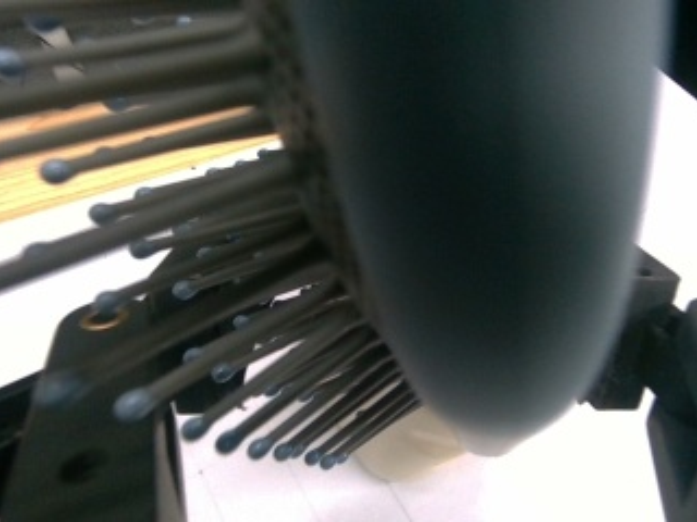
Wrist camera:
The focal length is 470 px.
Operator: Quick one: depth of the point at [621, 425]? A rough figure will do.
Robot: Maybe 22 cm.
Operator: depth from camera for the cup at [414, 451]
A rough figure will do.
Robot: Somewhere near 14 cm.
Operator: Need depth of the point at [687, 294] from the camera. A rough figure will do.
Robot: Somewhere near 27 cm.
Operator: What is the true 3D distance from the point at [687, 294] to the point at [521, 479]? A rough figure will do.
Robot: Close to 17 cm.
